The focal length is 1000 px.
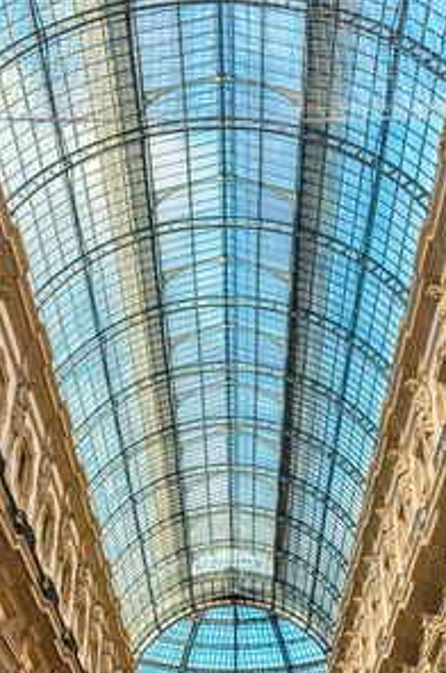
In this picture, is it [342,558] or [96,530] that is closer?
[96,530]

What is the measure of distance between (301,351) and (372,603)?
1555 cm

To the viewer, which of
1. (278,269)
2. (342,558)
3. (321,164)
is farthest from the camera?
(342,558)

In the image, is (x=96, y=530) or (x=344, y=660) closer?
(x=96, y=530)

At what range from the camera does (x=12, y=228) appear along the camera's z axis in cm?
2668

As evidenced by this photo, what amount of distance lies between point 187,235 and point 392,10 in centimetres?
1700

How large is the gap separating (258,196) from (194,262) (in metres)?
5.38

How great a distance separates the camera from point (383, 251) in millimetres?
39819

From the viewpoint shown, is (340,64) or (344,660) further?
(344,660)

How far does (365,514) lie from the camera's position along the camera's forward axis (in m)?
38.3

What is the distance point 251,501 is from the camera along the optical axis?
67372mm

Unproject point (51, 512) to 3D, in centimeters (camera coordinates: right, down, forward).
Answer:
(-577, 593, 3345)

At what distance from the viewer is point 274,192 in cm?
4252

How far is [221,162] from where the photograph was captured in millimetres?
41888

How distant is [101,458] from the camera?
53.4 m

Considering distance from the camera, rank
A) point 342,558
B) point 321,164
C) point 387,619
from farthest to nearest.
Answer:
point 342,558 → point 321,164 → point 387,619

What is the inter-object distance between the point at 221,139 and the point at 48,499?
16425 mm

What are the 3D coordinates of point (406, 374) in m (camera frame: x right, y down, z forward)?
(5.47, 1.13, 29.80)

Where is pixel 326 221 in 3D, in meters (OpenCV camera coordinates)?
(4.31, -4.76, 41.76)

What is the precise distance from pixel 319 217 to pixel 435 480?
2011 cm

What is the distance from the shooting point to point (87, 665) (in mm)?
40641

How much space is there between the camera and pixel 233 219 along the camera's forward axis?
44.8 meters

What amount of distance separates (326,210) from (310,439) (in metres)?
18.9
